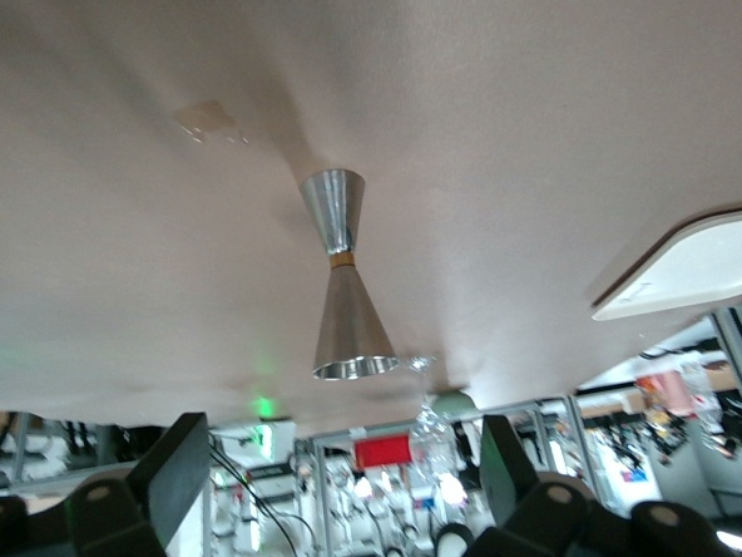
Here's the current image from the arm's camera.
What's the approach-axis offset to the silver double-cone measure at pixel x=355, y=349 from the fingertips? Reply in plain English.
Moving straight along its axis, the tool tip reaches the level of the silver double-cone measure at pixel x=355, y=349 after 7.8 cm.
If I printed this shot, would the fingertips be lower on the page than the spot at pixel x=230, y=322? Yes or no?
Yes.
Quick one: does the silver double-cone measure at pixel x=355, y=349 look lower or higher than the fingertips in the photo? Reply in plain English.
In the photo, the silver double-cone measure at pixel x=355, y=349 appears higher than the fingertips.
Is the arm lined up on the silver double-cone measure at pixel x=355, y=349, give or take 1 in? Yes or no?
yes
